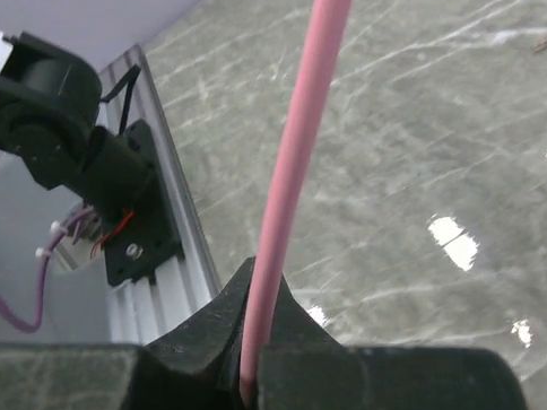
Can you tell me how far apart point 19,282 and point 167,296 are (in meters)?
0.210

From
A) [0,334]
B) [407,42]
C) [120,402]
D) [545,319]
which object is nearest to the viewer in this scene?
[120,402]

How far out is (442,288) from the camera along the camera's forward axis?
0.238 metres

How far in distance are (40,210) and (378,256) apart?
1.349 ft

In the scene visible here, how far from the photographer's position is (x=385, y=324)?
242 millimetres

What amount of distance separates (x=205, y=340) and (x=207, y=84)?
432mm

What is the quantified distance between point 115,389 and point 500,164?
27.4 cm

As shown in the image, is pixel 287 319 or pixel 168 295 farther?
pixel 168 295

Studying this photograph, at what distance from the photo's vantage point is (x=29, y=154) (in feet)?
1.071

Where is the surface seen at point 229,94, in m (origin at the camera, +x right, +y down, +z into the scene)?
(-0.043, -0.110, 0.446)

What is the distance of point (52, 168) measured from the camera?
0.340 meters

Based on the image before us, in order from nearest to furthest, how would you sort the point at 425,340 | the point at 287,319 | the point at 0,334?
the point at 287,319, the point at 425,340, the point at 0,334

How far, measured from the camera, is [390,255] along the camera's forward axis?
0.264 m

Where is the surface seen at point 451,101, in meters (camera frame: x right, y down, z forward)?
(0.122, -0.071, 0.305)

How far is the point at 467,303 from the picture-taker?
22.8 centimetres

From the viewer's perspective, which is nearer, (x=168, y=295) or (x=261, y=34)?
(x=168, y=295)

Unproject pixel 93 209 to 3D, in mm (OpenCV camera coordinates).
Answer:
(-177, 5, 436)

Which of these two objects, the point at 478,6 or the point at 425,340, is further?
the point at 478,6

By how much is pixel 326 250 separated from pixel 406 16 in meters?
0.223

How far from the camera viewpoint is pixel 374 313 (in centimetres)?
24.9

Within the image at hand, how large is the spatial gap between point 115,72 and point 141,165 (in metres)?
0.272

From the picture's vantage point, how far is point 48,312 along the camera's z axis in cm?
39.7

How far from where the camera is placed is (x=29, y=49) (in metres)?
0.319
